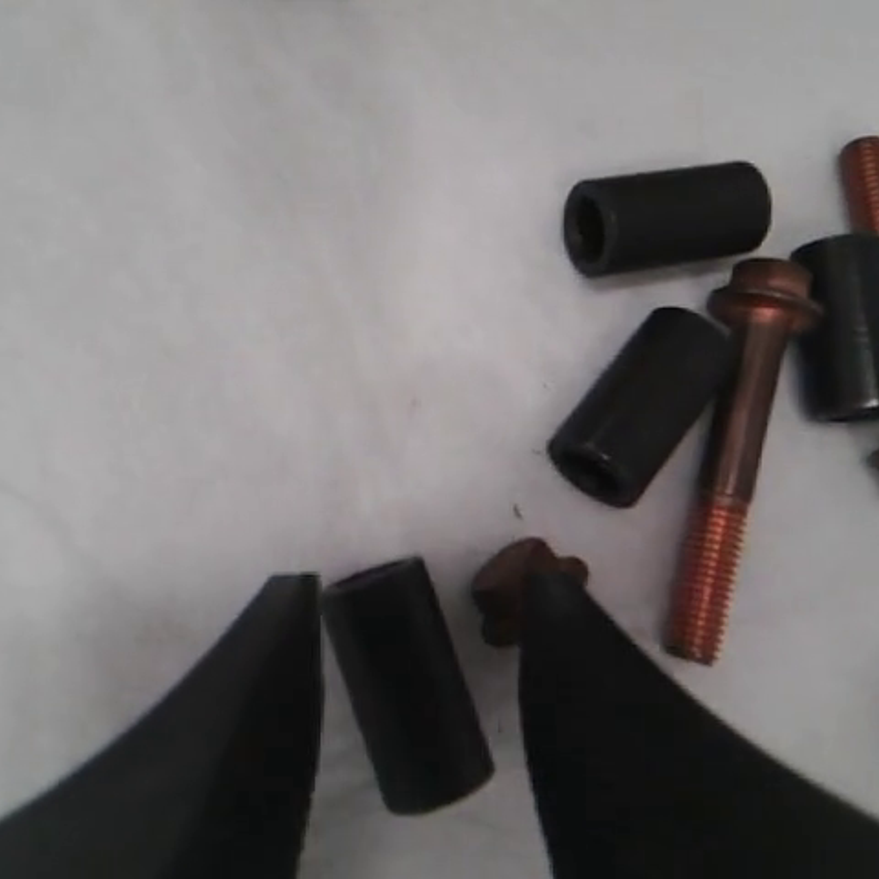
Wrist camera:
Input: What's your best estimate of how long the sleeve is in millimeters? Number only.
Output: 35
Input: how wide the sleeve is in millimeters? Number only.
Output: 17
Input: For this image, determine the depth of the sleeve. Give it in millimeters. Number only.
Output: 131
